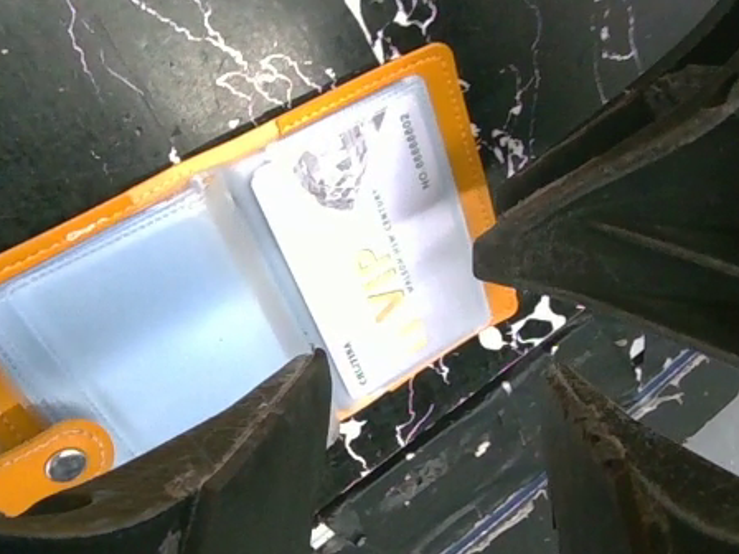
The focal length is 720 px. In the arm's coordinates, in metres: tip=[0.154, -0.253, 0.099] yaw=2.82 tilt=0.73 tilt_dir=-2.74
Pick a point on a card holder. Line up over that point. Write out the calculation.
Card holder: pixel (286, 251)
Where the gripper would land: (291, 260)
Gap right in the image ≈ -0.002 m
Gap up in the image ≈ 0.003 m
Image right, in the arm's axes = (cos(yaw), sin(yaw)) = (cos(2.82), sin(2.82)) = (-0.949, 0.316)
Image up, in the arm's axes = (-sin(yaw), cos(yaw)) = (-0.316, -0.949)
Move = gap right × image right + gap up × image up = -0.002 × (-0.949, 0.316) + 0.003 × (-0.316, -0.949) = (0.001, -0.003) m
New position = tip + move = (0.154, -0.253) + (0.001, -0.003) = (0.155, -0.256) m
Distance to move = √(0.001² + (-0.003)²) = 0.003 m
Lined up already (within 0.02 m)? 0.003 < 0.02, so yes
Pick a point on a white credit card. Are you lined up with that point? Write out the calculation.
White credit card: pixel (353, 187)
Where the gripper would land: (291, 260)
Gap right in the image ≈ 0.020 m
Gap up in the image ≈ 0.018 m
Image right, in the arm's axes = (cos(yaw), sin(yaw)) = (cos(2.82), sin(2.82)) = (-0.949, 0.316)
Image up, in the arm's axes = (-sin(yaw), cos(yaw)) = (-0.316, -0.949)
Move = gap right × image right + gap up × image up = 0.020 × (-0.949, 0.316) + 0.018 × (-0.316, -0.949) = (-0.025, -0.011) m
New position = tip + move = (0.154, -0.253) + (-0.025, -0.011) = (0.129, -0.264) m
Distance to move = √((-0.025)² + (-0.011)²) = 0.027 m
Lined up (within 0.02 m)? 0.027 ≥ 0.02, so no
